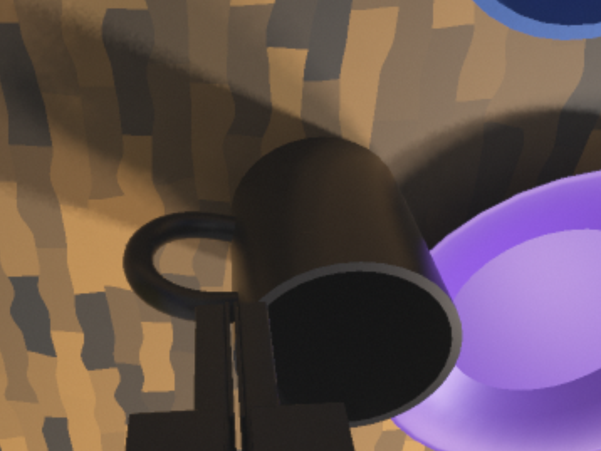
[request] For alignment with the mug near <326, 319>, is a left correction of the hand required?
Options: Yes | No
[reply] No
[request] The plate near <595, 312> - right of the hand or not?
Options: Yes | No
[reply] Yes
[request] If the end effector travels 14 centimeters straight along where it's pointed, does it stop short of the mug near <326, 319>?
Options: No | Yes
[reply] No
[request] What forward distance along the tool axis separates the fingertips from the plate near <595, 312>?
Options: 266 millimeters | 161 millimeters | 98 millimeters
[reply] 98 millimeters
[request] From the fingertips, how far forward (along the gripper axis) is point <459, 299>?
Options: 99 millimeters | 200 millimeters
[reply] 99 millimeters
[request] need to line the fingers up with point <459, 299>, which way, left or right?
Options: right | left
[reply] right
